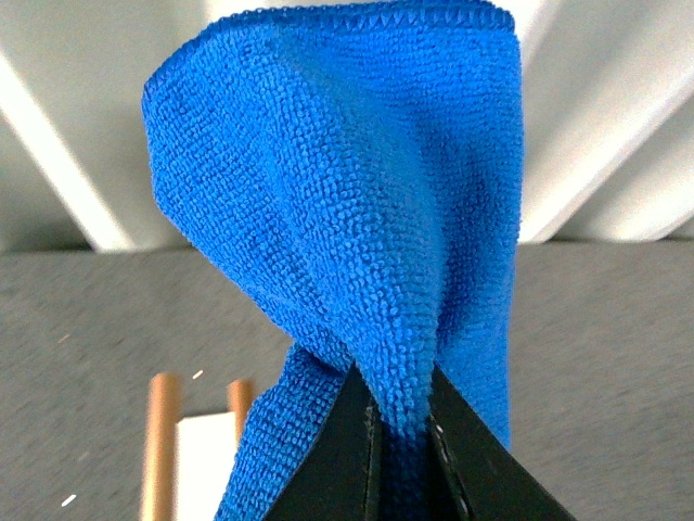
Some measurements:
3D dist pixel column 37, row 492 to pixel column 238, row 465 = 0.321 m
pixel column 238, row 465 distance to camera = 0.100 m
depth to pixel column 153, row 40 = 0.292 m
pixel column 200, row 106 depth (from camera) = 0.111 m
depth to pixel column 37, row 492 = 0.317 m
